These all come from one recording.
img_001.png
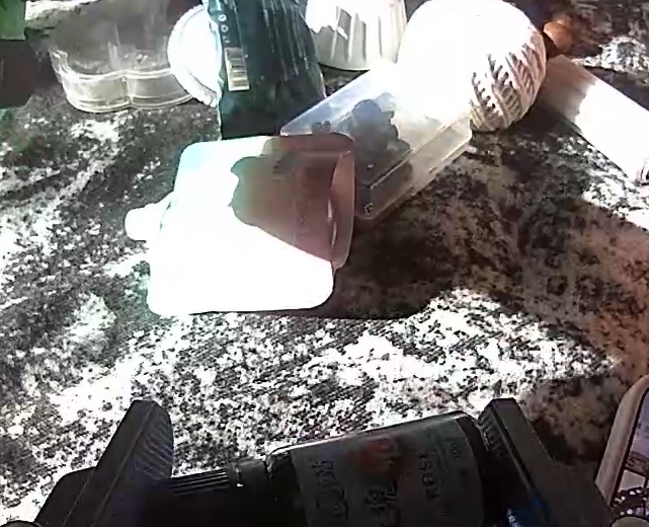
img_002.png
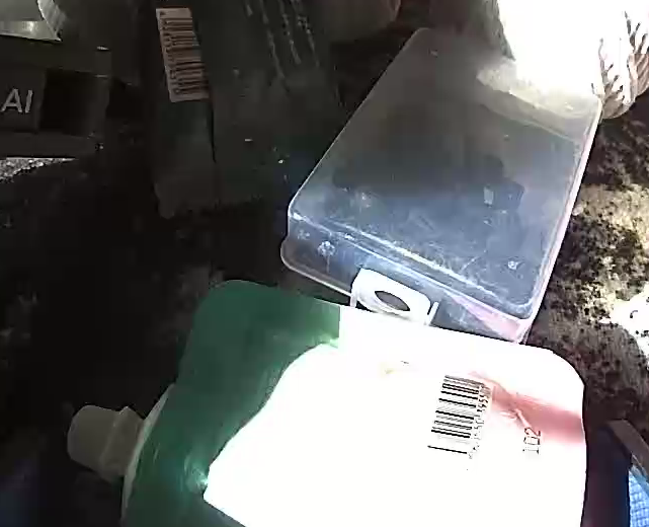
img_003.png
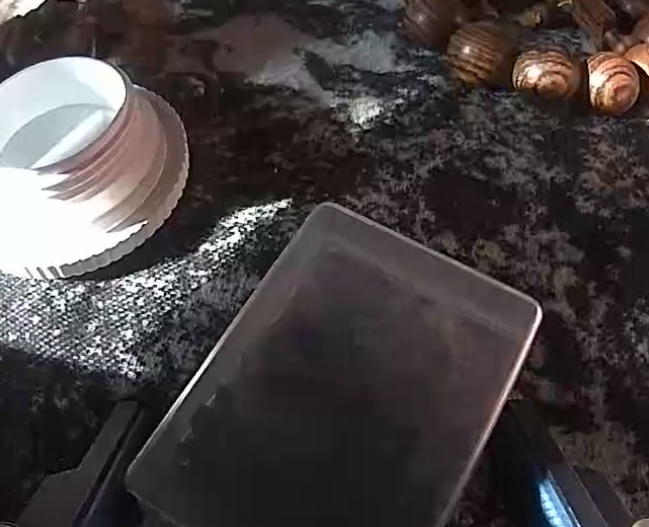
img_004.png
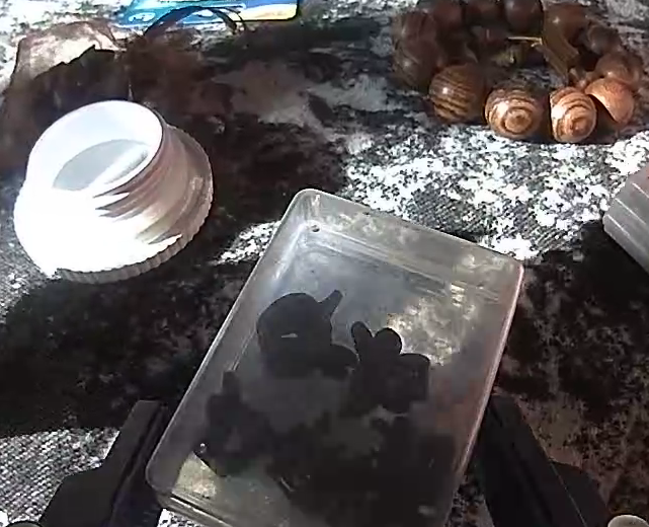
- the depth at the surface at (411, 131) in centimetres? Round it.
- ~20 centimetres
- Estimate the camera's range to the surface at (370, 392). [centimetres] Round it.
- ~10 centimetres
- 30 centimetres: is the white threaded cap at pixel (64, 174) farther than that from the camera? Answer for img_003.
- no
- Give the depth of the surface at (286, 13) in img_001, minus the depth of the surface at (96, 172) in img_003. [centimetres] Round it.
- 14 centimetres
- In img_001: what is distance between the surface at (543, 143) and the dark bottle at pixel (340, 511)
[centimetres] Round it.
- ~22 centimetres
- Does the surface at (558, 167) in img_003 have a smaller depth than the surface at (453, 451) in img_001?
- no
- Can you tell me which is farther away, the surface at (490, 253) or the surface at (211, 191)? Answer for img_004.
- the surface at (211, 191)
